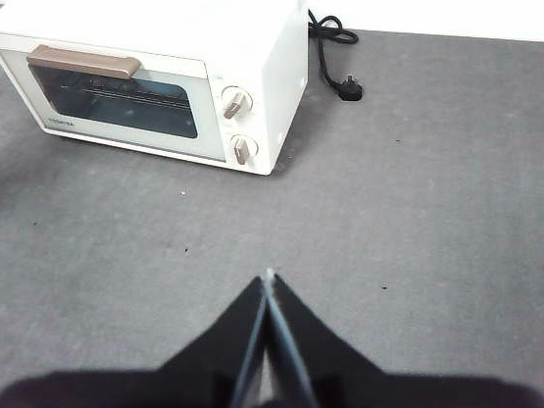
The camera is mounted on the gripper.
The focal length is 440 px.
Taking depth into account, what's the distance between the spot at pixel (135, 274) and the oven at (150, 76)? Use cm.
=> 23.8 centimetres
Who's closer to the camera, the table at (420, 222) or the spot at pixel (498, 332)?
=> The spot at pixel (498, 332)
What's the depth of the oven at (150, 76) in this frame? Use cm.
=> 51.1 centimetres
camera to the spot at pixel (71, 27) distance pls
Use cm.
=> 51.4 centimetres
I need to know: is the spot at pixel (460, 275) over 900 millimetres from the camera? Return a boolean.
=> False
